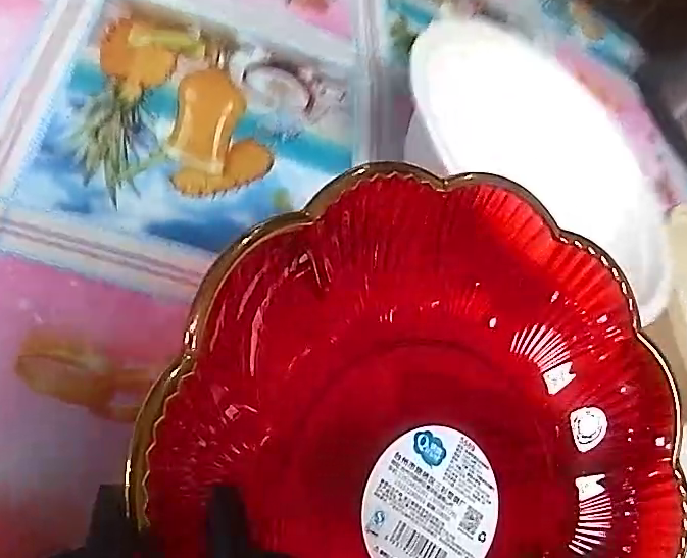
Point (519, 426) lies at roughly 0.187 m from the camera.
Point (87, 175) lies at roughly 0.210 m from the camera.
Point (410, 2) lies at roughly 0.369 m from the camera.
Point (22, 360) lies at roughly 0.171 m from the camera.
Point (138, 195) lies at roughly 0.217 m from the camera.
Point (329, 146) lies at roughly 0.273 m from the camera.
